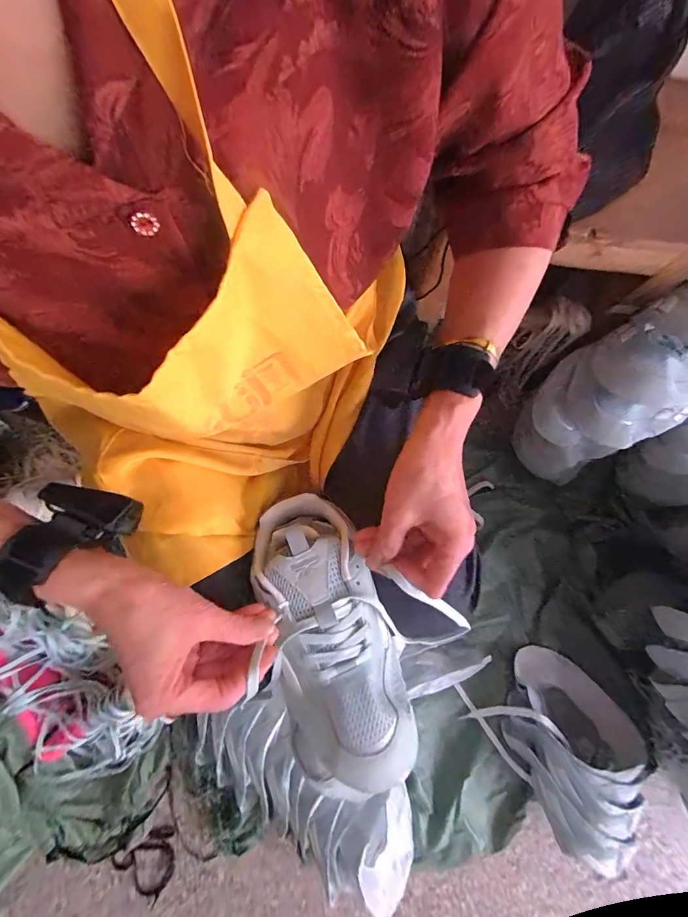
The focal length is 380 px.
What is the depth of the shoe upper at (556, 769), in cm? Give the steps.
Endpoints: (514, 665), (635, 839)
Physical span ≈ 36.5 cm
Span in pixels = √((635 - 514)² + (839 - 665)²) = 212 px
Distance from the camera = focal length × physical span / span in pixels = 380 × 36.5 / 212 = 65.4 cm
